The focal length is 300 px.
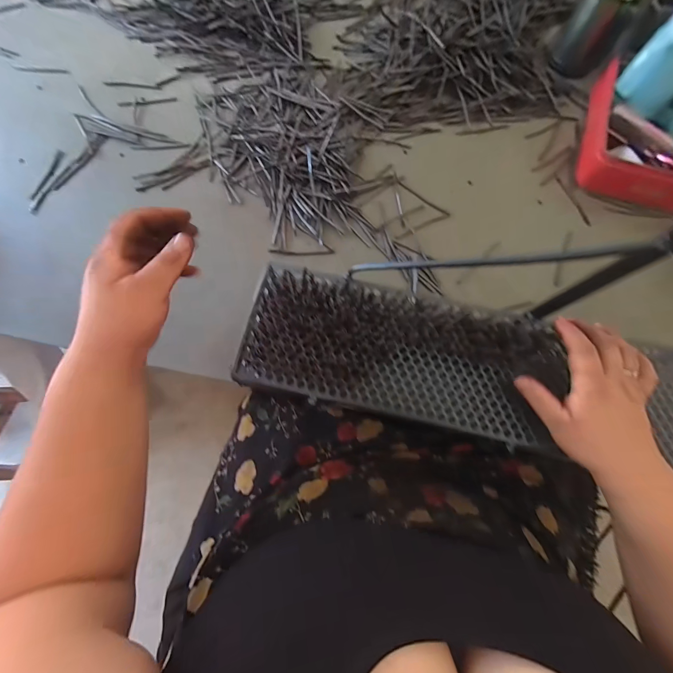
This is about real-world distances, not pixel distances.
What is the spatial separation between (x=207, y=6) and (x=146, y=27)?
0.13 m

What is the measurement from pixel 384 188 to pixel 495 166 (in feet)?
0.62

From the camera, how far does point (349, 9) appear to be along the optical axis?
586mm

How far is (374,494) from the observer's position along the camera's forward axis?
0.34 meters

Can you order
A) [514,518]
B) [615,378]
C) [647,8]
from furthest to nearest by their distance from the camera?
[647,8] > [514,518] > [615,378]

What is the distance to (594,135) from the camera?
1.545ft

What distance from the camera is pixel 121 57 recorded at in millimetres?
545

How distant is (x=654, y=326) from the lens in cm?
51.6

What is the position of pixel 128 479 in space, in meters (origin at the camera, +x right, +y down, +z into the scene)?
(-0.195, 0.134, 0.282)

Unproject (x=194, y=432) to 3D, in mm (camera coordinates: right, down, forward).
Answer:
(-423, 286, 894)

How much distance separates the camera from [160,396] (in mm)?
842

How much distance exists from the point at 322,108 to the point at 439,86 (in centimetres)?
20.0

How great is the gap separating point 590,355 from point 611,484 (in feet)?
0.39

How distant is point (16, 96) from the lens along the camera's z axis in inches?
20.12

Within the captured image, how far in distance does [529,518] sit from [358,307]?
0.36 m

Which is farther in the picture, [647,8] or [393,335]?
[647,8]

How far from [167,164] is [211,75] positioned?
206 millimetres

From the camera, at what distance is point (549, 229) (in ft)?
1.56

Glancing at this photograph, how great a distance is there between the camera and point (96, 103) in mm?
508

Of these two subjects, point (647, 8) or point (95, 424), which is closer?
point (95, 424)

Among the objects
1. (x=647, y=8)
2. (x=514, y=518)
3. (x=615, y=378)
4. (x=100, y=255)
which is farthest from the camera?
(x=647, y=8)

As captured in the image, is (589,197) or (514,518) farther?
(589,197)

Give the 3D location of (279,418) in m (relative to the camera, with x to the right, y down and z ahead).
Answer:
(-0.083, 0.118, 0.433)
